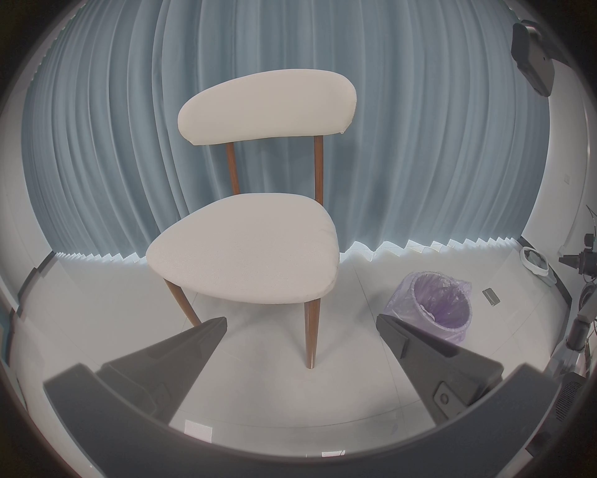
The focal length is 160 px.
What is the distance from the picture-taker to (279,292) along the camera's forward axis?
0.21 meters

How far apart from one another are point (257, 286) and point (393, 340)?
0.595 feet

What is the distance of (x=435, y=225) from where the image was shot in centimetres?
81.5

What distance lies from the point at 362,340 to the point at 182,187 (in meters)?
0.97

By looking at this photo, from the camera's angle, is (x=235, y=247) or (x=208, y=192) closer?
(x=235, y=247)

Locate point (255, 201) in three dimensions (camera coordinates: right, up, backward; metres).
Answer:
(-0.123, 0.109, -0.445)

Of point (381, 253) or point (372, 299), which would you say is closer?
point (372, 299)

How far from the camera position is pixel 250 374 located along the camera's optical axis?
426 millimetres

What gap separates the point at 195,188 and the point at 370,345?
96.4 centimetres

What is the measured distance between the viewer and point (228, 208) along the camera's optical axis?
41.2 cm

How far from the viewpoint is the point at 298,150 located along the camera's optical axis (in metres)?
0.62

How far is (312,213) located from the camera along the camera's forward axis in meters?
0.39

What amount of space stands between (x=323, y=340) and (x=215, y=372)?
406mm

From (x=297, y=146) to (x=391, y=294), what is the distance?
0.79m

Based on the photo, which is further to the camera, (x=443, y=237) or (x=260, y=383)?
(x=443, y=237)

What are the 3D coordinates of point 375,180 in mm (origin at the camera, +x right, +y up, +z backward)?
(377, 289, -711)

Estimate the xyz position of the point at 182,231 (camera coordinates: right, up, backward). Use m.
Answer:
(-0.266, 0.018, -0.320)

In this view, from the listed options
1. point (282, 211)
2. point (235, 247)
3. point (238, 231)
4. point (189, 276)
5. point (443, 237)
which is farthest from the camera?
point (443, 237)

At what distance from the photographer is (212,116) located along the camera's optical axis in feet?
1.10

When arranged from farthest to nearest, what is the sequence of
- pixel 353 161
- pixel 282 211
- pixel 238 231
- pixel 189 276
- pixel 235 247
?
pixel 353 161 > pixel 282 211 > pixel 238 231 > pixel 235 247 > pixel 189 276

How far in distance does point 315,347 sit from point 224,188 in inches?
25.83

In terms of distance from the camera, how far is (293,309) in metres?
0.64

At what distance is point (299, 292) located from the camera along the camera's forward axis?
0.21m
